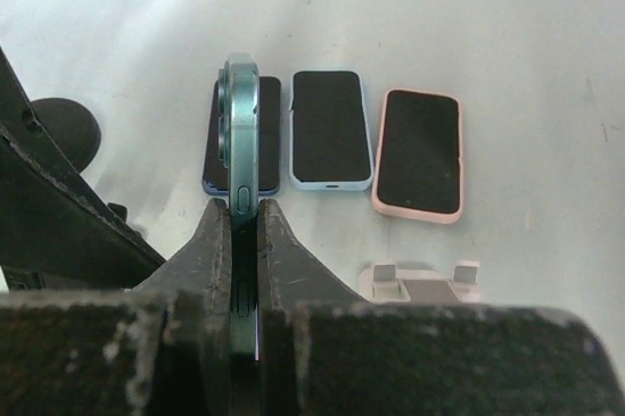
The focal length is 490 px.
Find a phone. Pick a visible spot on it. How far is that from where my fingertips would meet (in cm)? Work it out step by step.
Where the fingertips would meet: at (245, 213), depth ≈ 14.9 cm
Phone: at (332, 161), depth ≈ 44.8 cm
Forward = object depth - fingertip depth = 44.8 - 14.9 = 29.9 cm
Right of the fingertips ≈ 7.8 cm
Down from the fingertips ≈ -1.1 cm
Distance = √(forward² + right² + down²) = √(29.9² + 7.8² + (-1.1)²) = 30.9 cm
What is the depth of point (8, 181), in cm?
15.1
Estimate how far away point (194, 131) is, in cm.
49.6
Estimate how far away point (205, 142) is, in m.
0.485
